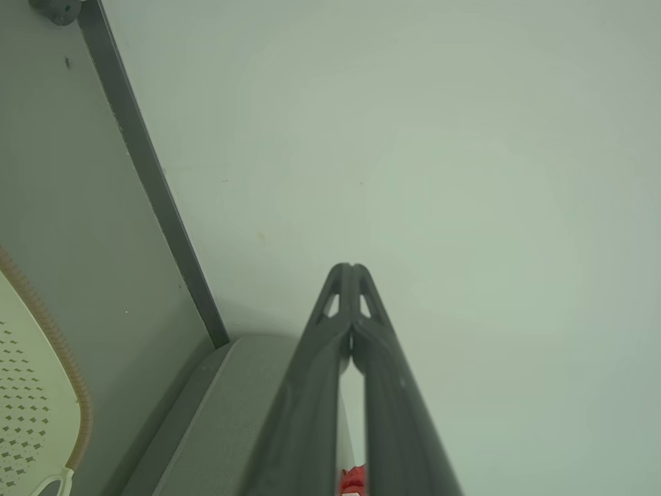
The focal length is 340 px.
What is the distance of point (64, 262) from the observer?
0.53 m

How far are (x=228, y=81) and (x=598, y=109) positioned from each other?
606 mm

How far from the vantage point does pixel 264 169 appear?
65.6 cm

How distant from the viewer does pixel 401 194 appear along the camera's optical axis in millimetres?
634

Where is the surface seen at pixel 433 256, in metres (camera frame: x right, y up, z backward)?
(0.212, -0.018, -0.683)

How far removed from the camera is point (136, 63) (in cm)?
60.0

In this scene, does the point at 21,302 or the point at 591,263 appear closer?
the point at 21,302

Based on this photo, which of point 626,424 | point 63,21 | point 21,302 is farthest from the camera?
point 626,424

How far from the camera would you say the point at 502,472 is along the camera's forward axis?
988 mm

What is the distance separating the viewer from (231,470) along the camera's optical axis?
1.728 ft

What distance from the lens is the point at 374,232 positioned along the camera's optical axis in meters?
0.68

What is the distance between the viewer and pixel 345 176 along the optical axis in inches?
25.07

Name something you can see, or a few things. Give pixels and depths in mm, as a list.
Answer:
- bare wall (523, 206): 603 mm

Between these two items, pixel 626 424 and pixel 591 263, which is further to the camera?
pixel 626 424

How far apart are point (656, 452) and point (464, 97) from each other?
3.648 feet

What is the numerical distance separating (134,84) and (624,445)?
1.45m

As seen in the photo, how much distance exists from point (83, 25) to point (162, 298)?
0.52 metres

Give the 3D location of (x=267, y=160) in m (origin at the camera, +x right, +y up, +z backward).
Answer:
(-0.117, 0.165, -0.647)
